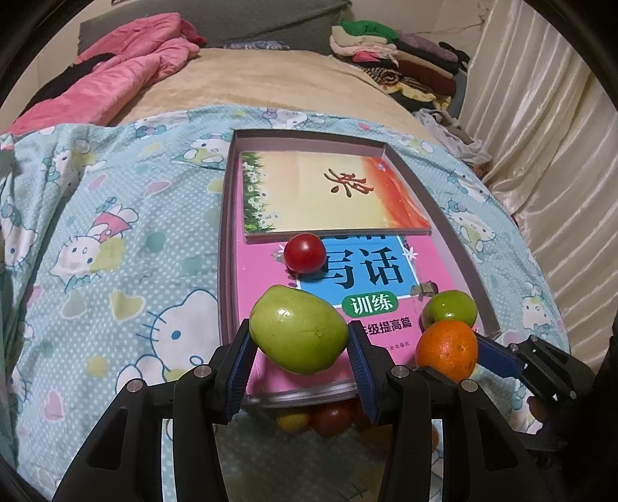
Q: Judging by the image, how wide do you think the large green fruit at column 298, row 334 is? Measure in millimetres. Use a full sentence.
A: For the large green fruit at column 298, row 334, the width is 44 millimetres.
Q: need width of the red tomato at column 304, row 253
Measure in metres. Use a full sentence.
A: The true width of the red tomato at column 304, row 253 is 0.032 metres.
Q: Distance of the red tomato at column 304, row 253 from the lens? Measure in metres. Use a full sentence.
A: The red tomato at column 304, row 253 sits 0.175 metres from the camera.
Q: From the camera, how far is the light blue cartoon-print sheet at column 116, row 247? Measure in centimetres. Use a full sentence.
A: The distance from the camera to the light blue cartoon-print sheet at column 116, row 247 is 16.7 centimetres.
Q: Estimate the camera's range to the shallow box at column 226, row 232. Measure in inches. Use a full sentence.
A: The shallow box at column 226, row 232 appears at a camera distance of 7.1 inches.
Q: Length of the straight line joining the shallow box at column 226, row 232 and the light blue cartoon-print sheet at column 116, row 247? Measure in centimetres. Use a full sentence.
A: The distance separating the shallow box at column 226, row 232 and the light blue cartoon-print sheet at column 116, row 247 is roughly 11.0 centimetres.
